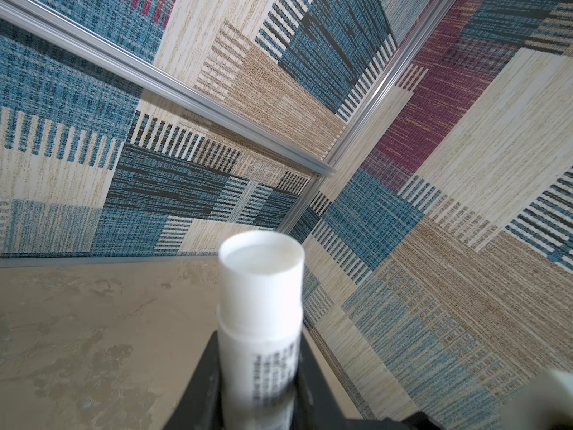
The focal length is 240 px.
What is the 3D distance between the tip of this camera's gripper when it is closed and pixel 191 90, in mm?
393

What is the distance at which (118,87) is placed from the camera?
13.74 inches

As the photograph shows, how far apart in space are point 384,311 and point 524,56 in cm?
60.2

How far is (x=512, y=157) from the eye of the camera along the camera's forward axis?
0.551 meters

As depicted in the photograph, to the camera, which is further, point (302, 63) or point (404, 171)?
point (404, 171)

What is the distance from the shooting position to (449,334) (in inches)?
23.25

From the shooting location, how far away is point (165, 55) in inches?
14.18

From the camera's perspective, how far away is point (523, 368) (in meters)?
0.522

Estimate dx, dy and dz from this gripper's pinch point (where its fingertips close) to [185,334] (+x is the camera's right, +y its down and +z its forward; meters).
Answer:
(-0.196, 0.179, 0.383)

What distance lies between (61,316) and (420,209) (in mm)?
772

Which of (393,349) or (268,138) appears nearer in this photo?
(268,138)

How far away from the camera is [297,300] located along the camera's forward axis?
6.6 cm

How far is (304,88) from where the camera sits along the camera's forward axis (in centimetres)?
56.6

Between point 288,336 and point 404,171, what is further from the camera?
point 404,171

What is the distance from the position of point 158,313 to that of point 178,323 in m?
0.045

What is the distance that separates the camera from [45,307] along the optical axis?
356 mm

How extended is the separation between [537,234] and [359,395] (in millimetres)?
532

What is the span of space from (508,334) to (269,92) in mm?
663

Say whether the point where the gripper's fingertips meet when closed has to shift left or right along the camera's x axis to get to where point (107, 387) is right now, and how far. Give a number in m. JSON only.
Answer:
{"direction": "left", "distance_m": 0.257}

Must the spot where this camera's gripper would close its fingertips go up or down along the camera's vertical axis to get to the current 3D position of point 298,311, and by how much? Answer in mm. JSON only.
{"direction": "up", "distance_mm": 23}

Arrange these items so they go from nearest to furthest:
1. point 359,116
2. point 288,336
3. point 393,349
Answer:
1. point 288,336
2. point 393,349
3. point 359,116

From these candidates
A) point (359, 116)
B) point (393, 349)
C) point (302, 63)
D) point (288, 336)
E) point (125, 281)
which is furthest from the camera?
point (359, 116)

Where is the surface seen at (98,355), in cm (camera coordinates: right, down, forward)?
(-30.1, 21.1, 35.9)

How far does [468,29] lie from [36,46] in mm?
849

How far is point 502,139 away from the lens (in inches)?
22.08

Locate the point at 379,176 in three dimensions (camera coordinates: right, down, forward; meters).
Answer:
(0.255, -0.103, 0.709)

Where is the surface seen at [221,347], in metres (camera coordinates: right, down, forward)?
(-0.019, 0.035, 0.068)
